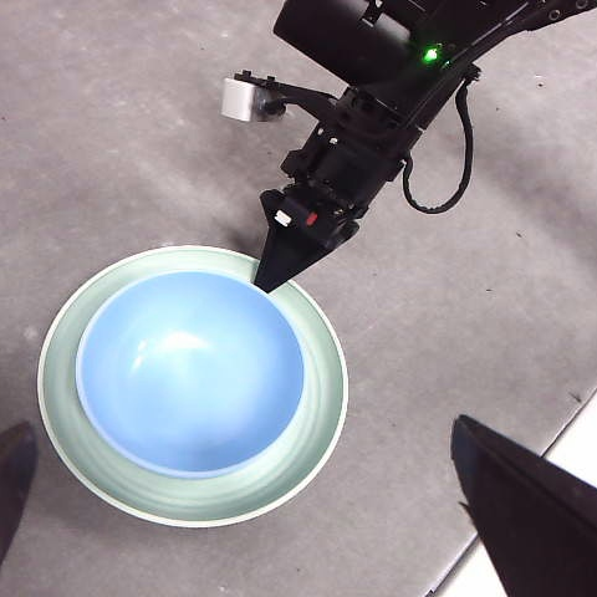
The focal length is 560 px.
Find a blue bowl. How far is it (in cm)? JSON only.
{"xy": [189, 372], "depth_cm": 38.7}
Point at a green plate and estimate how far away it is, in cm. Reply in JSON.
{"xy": [258, 488], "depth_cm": 33.7}
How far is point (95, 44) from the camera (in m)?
0.58
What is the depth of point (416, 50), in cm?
31.8
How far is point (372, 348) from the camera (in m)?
0.43
